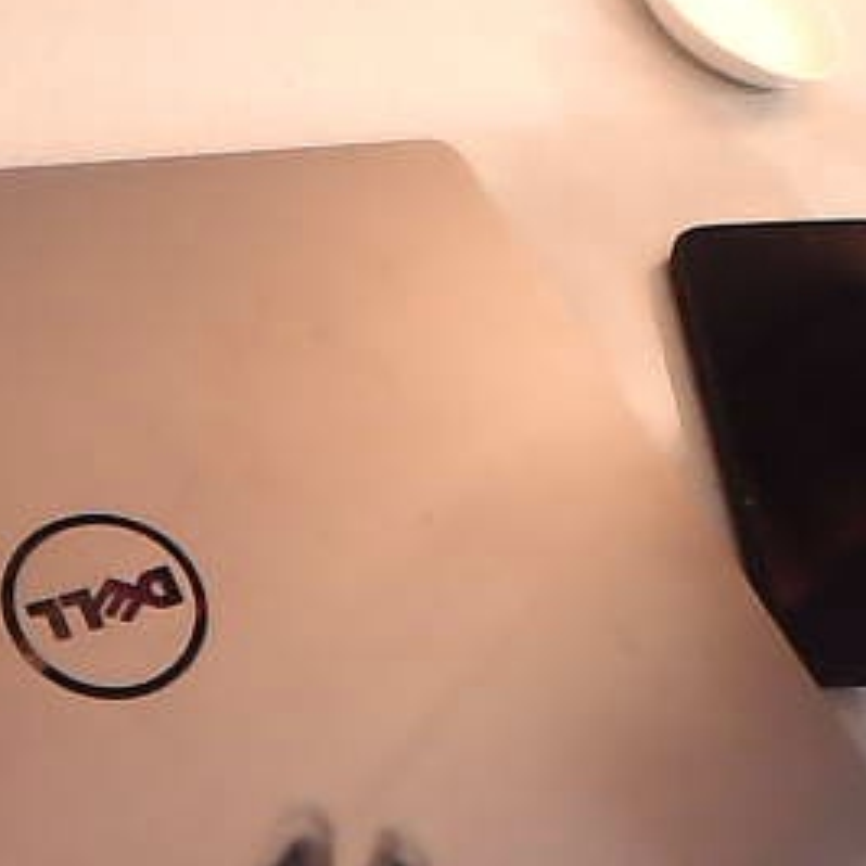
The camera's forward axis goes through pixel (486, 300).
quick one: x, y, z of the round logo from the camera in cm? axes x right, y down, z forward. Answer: (-7.5, 5.7, 29.1)
